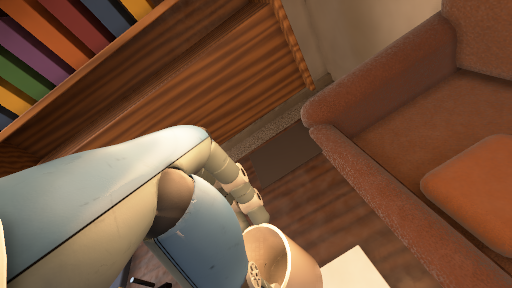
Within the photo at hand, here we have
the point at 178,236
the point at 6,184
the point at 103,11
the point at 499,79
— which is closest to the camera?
the point at 6,184

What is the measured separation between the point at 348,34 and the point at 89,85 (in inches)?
70.66

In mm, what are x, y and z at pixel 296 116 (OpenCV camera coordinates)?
(442, -300, 2244)

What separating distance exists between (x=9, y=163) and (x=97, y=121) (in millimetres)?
566

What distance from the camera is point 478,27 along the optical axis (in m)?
0.726

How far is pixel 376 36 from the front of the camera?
4.317ft

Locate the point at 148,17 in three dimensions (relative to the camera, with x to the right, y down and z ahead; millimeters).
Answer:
(-453, -533, 867)

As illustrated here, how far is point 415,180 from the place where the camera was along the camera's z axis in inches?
28.41

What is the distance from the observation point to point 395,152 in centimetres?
82.1

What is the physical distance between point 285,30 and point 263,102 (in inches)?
14.80

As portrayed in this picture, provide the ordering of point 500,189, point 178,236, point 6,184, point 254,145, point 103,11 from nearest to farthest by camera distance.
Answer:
point 6,184, point 178,236, point 500,189, point 103,11, point 254,145

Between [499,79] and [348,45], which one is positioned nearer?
[499,79]

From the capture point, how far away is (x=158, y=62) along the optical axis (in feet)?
4.104

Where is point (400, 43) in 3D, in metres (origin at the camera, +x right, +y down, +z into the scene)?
(0.591, -0.411, 0.840)

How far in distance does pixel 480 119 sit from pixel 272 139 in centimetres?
78.1

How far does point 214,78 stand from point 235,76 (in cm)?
10.6

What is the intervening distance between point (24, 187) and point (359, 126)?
3.374ft

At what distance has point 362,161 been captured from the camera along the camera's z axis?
67.6cm

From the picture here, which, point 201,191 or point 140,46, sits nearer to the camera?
point 201,191

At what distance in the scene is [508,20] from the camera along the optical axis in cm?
64.5

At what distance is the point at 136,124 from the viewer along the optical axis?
104.3cm

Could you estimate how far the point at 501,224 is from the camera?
1.587 feet

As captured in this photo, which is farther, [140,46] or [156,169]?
[140,46]
